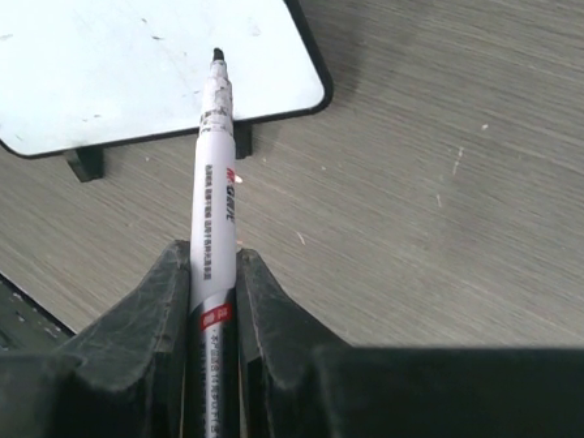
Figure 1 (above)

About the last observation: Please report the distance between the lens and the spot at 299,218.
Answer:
397 millimetres
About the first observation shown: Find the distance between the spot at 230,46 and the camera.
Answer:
329 millimetres
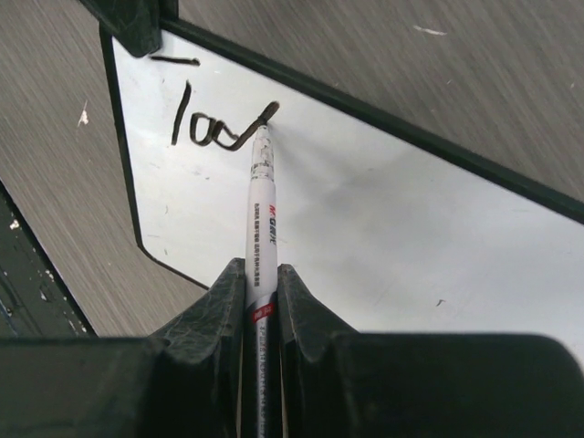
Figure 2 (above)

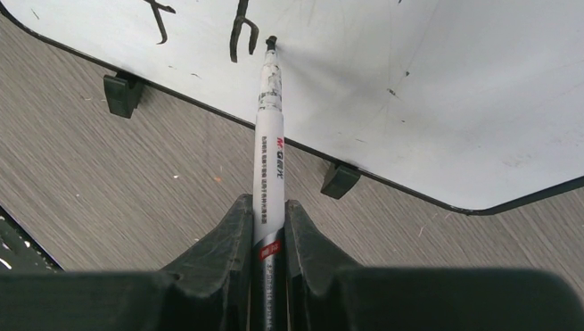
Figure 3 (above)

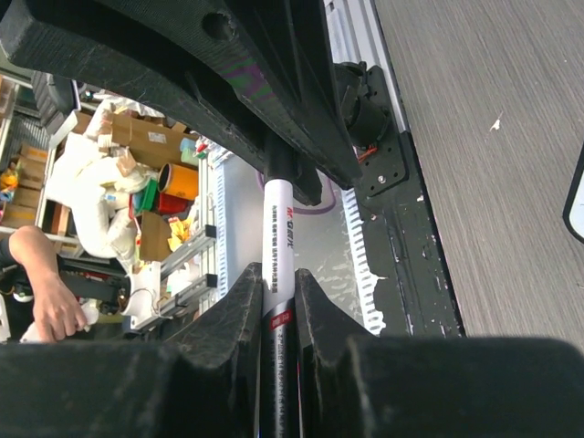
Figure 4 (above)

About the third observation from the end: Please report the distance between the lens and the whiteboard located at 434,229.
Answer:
179 millimetres
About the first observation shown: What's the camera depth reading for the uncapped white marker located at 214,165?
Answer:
131 millimetres
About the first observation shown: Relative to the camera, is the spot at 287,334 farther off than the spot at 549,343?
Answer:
no
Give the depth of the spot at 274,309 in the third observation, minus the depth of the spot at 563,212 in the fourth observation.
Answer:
-235 millimetres
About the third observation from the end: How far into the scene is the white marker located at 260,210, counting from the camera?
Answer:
134 millimetres
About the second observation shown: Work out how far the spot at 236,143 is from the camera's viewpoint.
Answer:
179 millimetres
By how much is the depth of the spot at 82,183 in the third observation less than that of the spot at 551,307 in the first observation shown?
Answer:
68 millimetres
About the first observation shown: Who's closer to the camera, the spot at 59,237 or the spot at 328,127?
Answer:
the spot at 328,127
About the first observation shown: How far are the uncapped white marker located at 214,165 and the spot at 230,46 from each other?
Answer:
218 millimetres
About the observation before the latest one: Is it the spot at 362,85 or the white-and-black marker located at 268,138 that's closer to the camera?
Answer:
the white-and-black marker located at 268,138
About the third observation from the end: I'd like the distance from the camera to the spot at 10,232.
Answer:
345 millimetres
